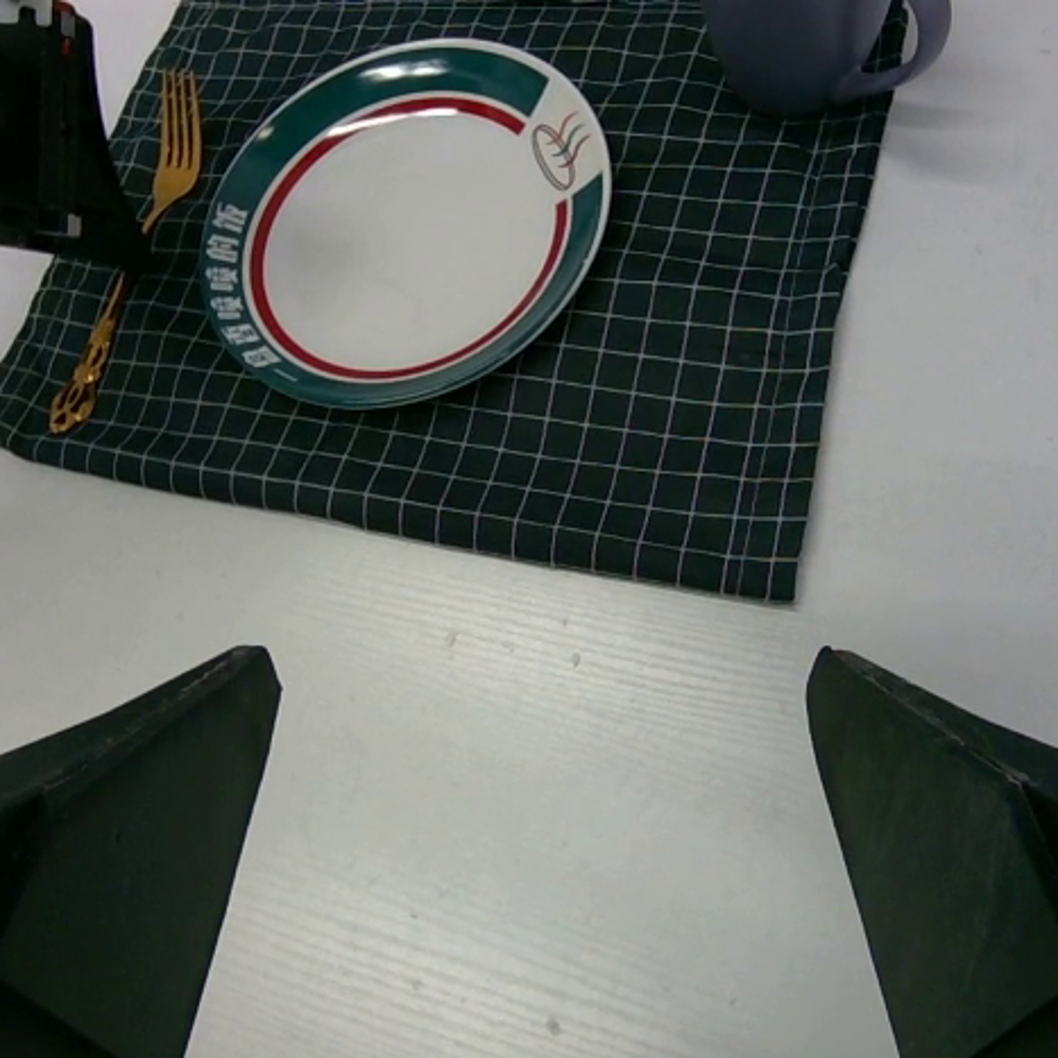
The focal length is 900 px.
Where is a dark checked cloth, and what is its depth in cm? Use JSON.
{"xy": [642, 447], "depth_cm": 37.0}
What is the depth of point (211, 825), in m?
0.122
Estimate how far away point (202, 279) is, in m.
0.422
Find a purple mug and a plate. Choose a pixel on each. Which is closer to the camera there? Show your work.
Purple mug: pixel (794, 55), depth ~ 36.0 cm
Plate: pixel (404, 225), depth ~ 42.6 cm
Comparison: 36.0 < 42.6
Closer: purple mug
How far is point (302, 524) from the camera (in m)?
0.398
